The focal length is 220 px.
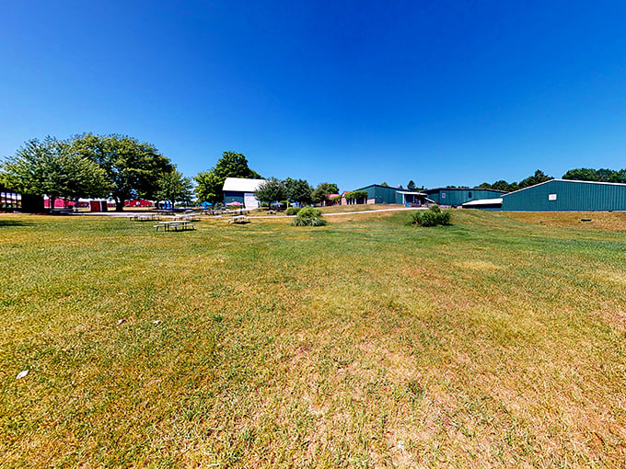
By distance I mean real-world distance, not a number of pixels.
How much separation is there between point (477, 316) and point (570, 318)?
153 cm

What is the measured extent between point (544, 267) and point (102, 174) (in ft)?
139

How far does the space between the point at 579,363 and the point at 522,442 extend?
177cm

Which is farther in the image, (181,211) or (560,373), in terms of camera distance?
(181,211)

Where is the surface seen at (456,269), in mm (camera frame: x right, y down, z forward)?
(4239, 1049, 6523)

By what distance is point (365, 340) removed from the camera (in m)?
3.22

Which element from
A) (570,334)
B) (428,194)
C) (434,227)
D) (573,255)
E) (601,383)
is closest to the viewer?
(601,383)

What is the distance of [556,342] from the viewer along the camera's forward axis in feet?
10.3

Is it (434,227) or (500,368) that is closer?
(500,368)

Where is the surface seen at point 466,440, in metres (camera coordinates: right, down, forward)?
(1.32, 1.78, 1.89)

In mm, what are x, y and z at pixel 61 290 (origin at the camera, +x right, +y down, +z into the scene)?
(-5125, 1134, 4484)

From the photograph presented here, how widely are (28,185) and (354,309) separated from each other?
33878 mm

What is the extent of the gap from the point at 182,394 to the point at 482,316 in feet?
15.1

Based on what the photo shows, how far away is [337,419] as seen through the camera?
81.7 inches

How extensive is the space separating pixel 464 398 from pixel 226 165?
6650 centimetres

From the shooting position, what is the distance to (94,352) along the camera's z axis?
2.82 metres

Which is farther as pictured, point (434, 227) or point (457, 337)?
point (434, 227)

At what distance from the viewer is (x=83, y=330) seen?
128 inches

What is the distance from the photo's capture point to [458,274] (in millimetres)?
6109

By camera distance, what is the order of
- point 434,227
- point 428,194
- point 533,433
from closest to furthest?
point 533,433 < point 434,227 < point 428,194

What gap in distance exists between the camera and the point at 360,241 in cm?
1152

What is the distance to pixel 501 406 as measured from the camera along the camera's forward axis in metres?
2.19

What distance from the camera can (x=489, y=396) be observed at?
2.31 meters
